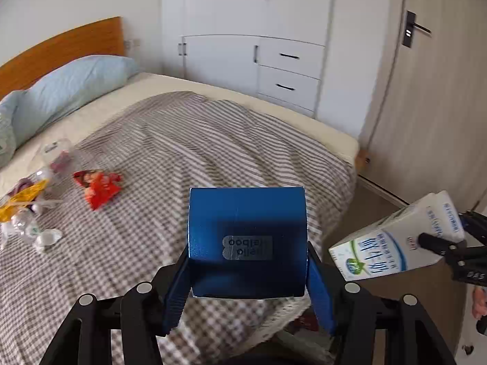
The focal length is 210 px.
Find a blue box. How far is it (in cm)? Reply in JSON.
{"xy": [247, 242], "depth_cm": 10.2}
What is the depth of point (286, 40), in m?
0.964
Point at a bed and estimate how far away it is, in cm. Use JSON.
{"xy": [195, 155], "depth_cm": 50.4}
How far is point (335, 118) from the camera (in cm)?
107.6
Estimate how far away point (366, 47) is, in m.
0.728
